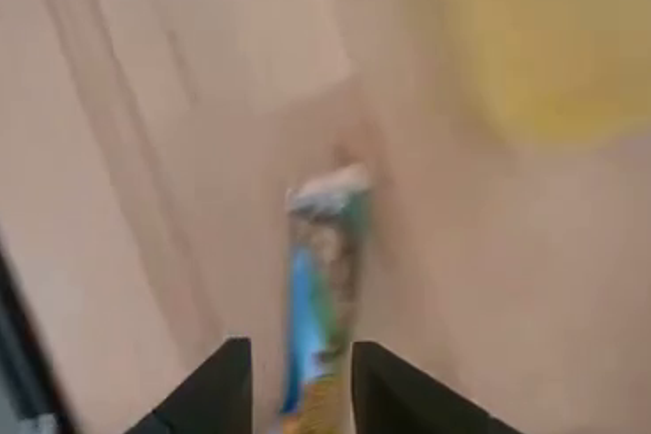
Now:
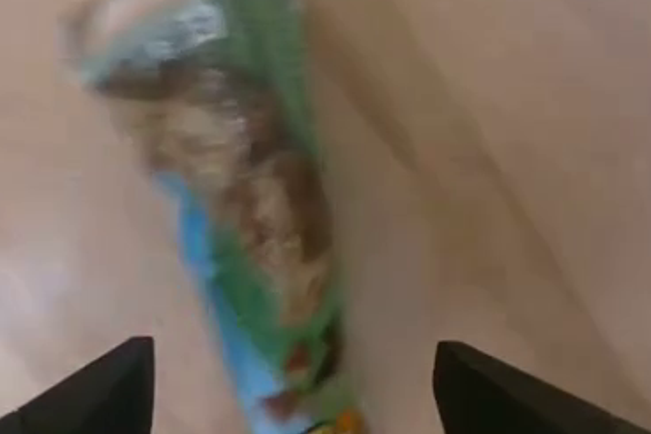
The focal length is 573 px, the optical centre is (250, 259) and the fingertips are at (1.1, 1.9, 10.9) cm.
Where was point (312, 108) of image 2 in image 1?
[360, 240]
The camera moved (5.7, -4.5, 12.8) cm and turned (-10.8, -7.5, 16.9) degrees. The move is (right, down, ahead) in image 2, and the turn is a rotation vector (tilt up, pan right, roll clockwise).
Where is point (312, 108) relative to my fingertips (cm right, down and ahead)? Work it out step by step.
Same point in image 1: (360, 240)
Lens distortion: small
With the camera's turn undone = (360, 240) rotated by (10.8, 7.5, -16.9) degrees = (416, 84)
Disparity in x = 416 − 312 = 104 px
Pixels from centre = 416 − 250 = 166 px
Depth = (focal length × move right − pixels from centre × move ahead) ÷ disparity = (573 × 5.7 − 166 × 12.8) ÷ 104 = (3266.1 − 2124.8) ÷ 104 = 1141.3 ÷ 104 = 11.0 cm
Right of the camera = (x − centre x) × depth ÷ focal length = (312 − 250) × 11.0 ÷ 573 = 1.2 cm
Down from the camera = (y − centre y) × depth ÷ focal length = (108 − 259) × 11.0 ÷ 573 = -2.9 cm
From the fingertips = (right, down, depth) − fingertips = (1.2, -2.9, 11.0) − (1.1, 1.9, 10.9) = (0.1, -4.8, 0.1) cm
Between the fingers? no
